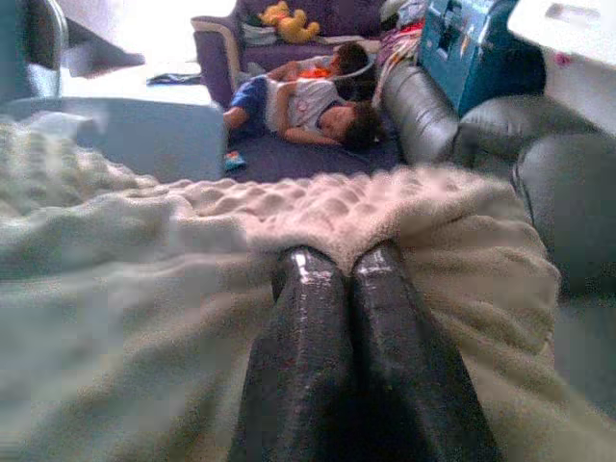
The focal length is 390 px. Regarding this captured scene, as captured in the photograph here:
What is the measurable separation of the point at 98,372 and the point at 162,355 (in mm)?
13

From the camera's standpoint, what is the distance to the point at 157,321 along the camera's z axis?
9.7 cm

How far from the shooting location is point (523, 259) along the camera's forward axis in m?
0.116

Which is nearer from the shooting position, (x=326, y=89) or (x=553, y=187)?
(x=553, y=187)

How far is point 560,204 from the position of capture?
0.522 m

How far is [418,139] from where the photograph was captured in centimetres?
103.9

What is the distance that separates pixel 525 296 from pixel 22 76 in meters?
1.198

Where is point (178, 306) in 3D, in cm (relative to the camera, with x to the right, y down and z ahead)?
(-3.4, 2.0, 10.0)

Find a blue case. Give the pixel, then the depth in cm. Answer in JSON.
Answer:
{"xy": [480, 48], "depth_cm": 83.8}

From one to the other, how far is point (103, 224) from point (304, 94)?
4.241 ft

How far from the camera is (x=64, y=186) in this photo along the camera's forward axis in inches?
6.51

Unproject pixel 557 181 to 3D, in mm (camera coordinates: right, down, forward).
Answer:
(349, -68, 543)

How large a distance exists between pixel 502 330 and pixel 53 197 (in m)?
0.169

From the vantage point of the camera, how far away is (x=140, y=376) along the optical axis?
8.5 centimetres

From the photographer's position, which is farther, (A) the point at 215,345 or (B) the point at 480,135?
(B) the point at 480,135

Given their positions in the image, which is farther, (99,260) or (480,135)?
(480,135)

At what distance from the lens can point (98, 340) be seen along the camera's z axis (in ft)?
0.308

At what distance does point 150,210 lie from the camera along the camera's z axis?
0.418 ft
